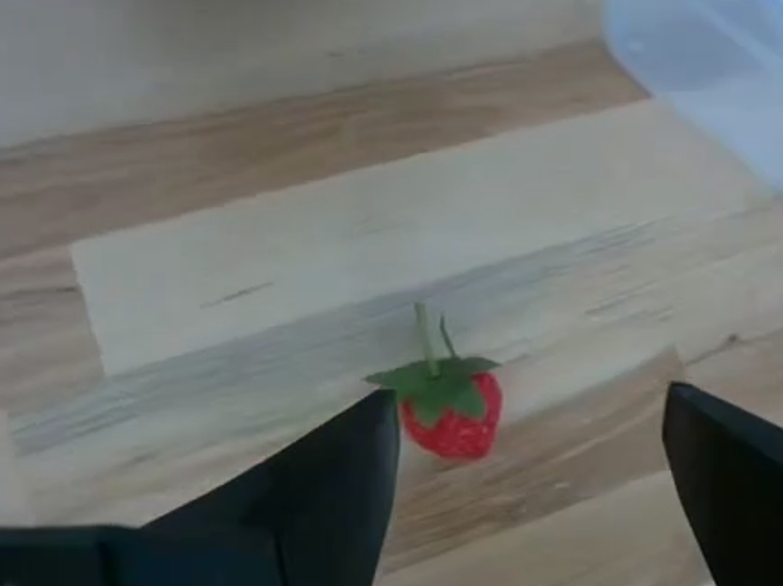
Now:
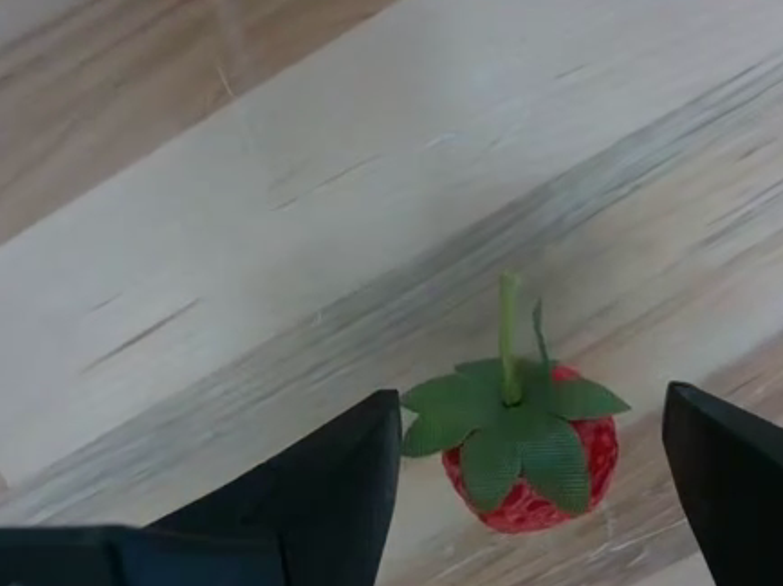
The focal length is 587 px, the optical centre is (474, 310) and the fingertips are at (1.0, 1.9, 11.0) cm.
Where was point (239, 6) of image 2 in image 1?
[358, 127]
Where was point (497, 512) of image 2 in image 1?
[434, 430]
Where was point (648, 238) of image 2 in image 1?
[552, 305]
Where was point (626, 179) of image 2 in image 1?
[548, 269]
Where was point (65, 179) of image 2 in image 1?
[221, 192]
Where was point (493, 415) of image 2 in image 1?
[426, 385]
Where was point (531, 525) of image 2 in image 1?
[455, 451]
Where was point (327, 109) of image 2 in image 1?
[393, 191]
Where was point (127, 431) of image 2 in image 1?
[208, 354]
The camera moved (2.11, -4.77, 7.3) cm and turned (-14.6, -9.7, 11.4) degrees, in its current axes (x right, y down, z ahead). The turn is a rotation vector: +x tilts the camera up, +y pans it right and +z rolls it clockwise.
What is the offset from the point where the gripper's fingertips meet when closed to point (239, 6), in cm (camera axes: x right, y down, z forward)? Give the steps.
Same point in image 1: (358, 127)
Lens distortion: small
Without the rotation = (358, 127) rotated by (14.6, 9.7, -11.4) degrees = (399, -27)
Shift in x = 399 - 239 = 160 px
Pixels from centre = 399 - 474 = -75 px
Depth = (focal length · move right - pixels from centre · move ahead) / shift = (587 · 2.11 - (-75) · 7.3) / 160 = (1238.57 - (-547.5)) / 160 = 1786.07 / 160 = 11.2 cm
Right of the camera ≈ -4.6 cm
Down from the camera ≈ -5.9 cm
From the fingertips = (right, down, depth) - fingertips = (-4.6, -5.9, 11.2) - (1.0, 1.9, 11.0) = (-5.6, -7.8, 0.2) cm
Would closing now pinch that exact spot? no
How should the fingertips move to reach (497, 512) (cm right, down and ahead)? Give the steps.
Same point in image 1: (434, 430)
Lens distortion: small
Without the rotation = (434, 430) rotated by (14.6, 9.7, -11.4) degrees = (543, 275)
Shift in y = 275 - 512 = -237 px
Pixels from centre = 275 - 310 = -35 px
Depth = (focal length · move down - pixels from centre · move ahead) / shift = (587 · (-4.77) - (-35) · 7.3) / (-237) = (-2799.99 - (-255.5)) / (-237) = -2544.49 / (-237) = 10.7 cm
Right of the camera = (x - centre x) · depth / focal length = (497 - 474) · 10.7 / 587 = 0.4 cm
Down from the camera = (y - centre y) · depth / focal length = (512 - 310) · 10.7 / 587 = 3.7 cm
From the fingertips = (right, down, depth) - fingertips = (0.4, 3.7, 10.7) - (1.0, 1.9, 11.0) = (-0.6, 1.8, -0.3) cm
Would closing now pinch that exact spot? maybe
